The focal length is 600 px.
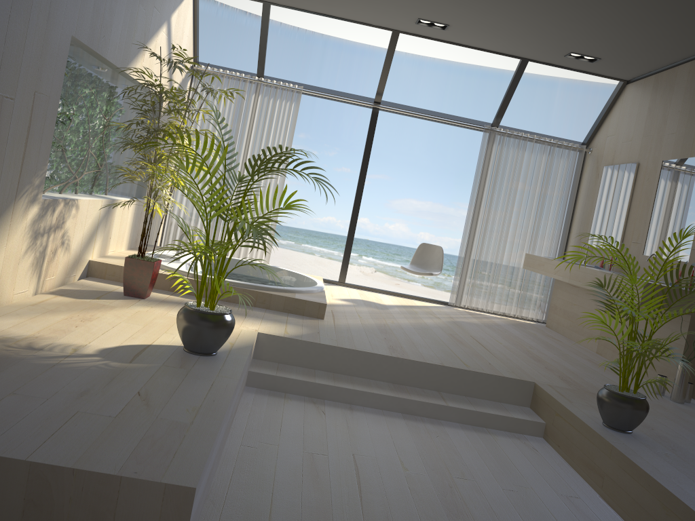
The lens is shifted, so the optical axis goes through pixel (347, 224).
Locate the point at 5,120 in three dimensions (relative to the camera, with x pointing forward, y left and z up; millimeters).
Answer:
(2948, 1677, 511)

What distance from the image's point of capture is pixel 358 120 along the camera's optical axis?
17.0 m

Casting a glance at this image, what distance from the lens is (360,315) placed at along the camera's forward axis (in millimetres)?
5167

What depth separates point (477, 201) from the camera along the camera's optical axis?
6.82 meters

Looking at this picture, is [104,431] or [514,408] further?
[514,408]

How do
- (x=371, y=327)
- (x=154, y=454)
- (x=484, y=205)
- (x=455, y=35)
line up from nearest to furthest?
(x=154, y=454) < (x=371, y=327) < (x=455, y=35) < (x=484, y=205)

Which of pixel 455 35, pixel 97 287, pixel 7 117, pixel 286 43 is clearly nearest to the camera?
pixel 7 117

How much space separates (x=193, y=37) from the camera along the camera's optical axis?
635cm

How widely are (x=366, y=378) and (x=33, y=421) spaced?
2.25 m

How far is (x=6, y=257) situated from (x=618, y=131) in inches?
224

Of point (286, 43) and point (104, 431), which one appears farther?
point (286, 43)

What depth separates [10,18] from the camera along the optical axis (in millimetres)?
2815

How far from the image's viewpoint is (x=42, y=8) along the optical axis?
122 inches

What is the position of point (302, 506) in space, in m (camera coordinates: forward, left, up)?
(2.28, 0.17, -1.07)

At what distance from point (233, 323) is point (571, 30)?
3.92m

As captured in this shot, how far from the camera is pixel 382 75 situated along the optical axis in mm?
6515

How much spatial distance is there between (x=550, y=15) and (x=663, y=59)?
1307mm

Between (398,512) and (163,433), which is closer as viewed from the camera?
(163,433)

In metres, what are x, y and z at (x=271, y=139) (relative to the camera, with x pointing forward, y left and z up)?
(6.65, 0.84, 0.94)

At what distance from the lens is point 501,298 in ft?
22.4

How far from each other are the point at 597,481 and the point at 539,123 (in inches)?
581

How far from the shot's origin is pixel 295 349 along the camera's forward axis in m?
3.82

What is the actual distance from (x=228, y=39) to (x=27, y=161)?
13.6 meters
